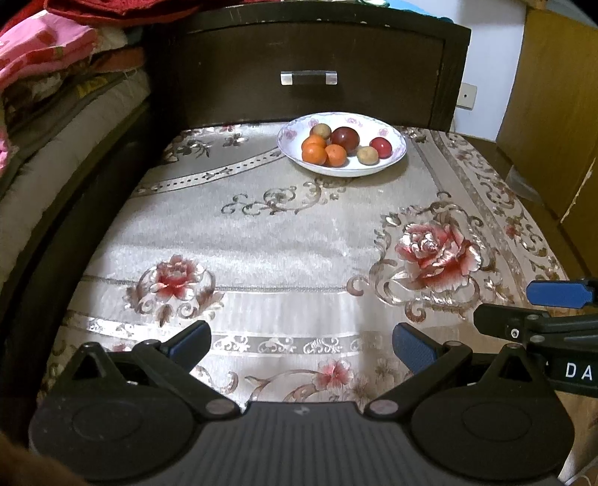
depth of the point at (x=282, y=249) 27.6 centimeters
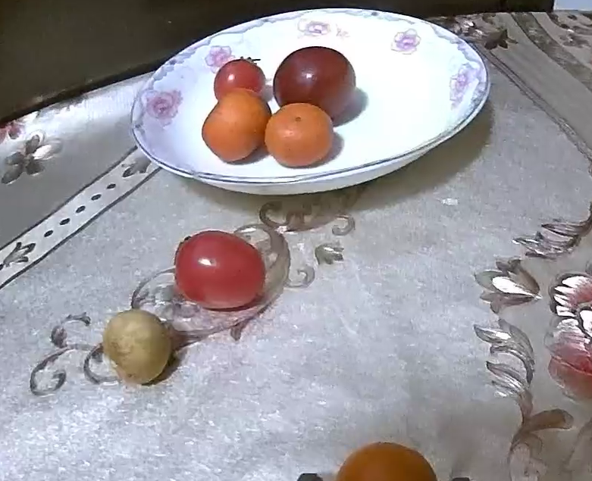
depth of the point at (x=214, y=273) 20.7 centimeters
